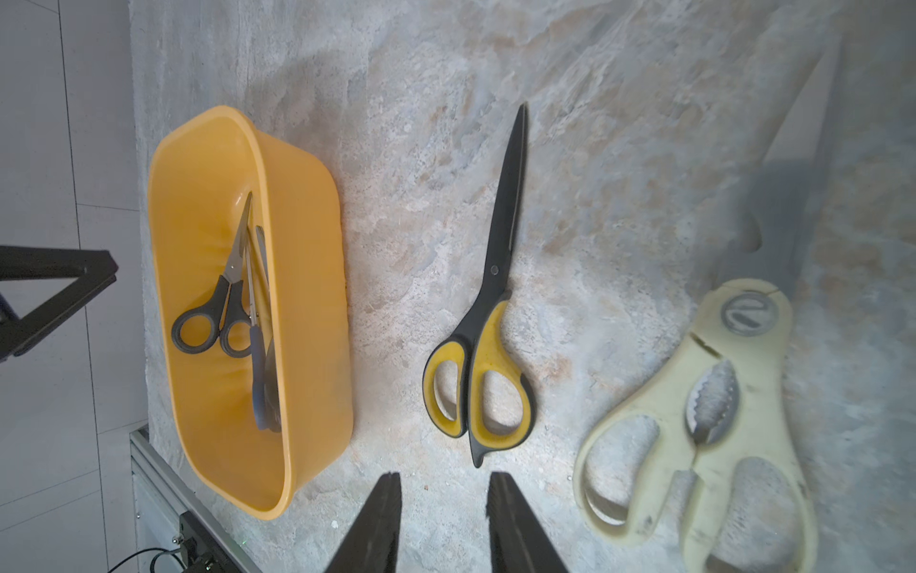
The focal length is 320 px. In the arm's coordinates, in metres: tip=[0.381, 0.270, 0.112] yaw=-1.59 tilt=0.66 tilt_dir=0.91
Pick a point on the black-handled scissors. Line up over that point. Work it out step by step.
Black-handled scissors: pixel (230, 279)
Spot straight below the gripper: (540, 384)
Gap right in the picture: about -0.268 m
Gap up in the picture: about 0.047 m
Picture right, in the arm's axes = (cos(yaw), sin(yaw)) = (cos(-1.59), sin(-1.59)) = (-0.019, -1.000)
Picture up, in the arm's axes = (-sin(yaw), cos(yaw)) = (1.000, -0.019)
Move = gap right * picture right + gap up * picture up = -0.268 * (-0.019, -1.000) + 0.047 * (1.000, -0.019) = (0.052, 0.267) m
Goal = tip + move = (0.381, 0.270) + (0.052, 0.267) = (0.433, 0.537) m
Length of the move = sqrt(0.052^2 + 0.267^2) = 0.272 m
Lined up already (within 0.02 m)? 0.272 >= 0.02, so no
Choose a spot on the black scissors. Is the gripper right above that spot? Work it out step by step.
Black scissors: pixel (472, 347)
Spot straight below the gripper: (540, 384)
Gap right in the picture: about -0.037 m
Gap up in the picture: about 0.016 m
Picture right, in the arm's axes = (cos(yaw), sin(yaw)) = (cos(-1.59), sin(-1.59)) = (-0.019, -1.000)
Picture up, in the arm's axes = (-sin(yaw), cos(yaw)) = (1.000, -0.019)
Move = gap right * picture right + gap up * picture up = -0.037 * (-0.019, -1.000) + 0.016 * (1.000, -0.019) = (0.017, 0.037) m
Goal = tip + move = (0.381, 0.270) + (0.017, 0.037) = (0.398, 0.307) m
Length of the move = sqrt(0.017^2 + 0.037^2) = 0.041 m
Lined up (within 0.02 m)? 0.041 >= 0.02, so no
